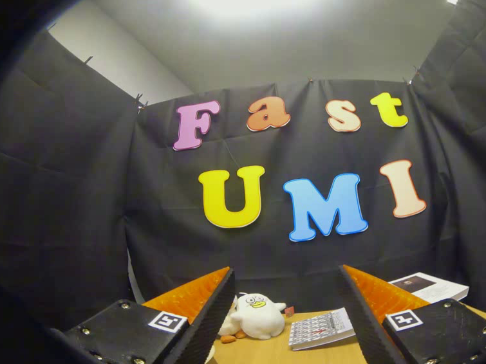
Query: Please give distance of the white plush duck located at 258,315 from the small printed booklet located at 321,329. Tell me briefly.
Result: I get 19.5 cm.
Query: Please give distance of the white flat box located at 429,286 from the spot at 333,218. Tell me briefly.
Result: I get 53.0 cm.
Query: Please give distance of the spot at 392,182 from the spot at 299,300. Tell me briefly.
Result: I get 75.7 cm.
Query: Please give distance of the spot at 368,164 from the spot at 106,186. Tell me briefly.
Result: I get 136.3 cm.
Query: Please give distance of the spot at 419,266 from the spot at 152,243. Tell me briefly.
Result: I get 132.9 cm.
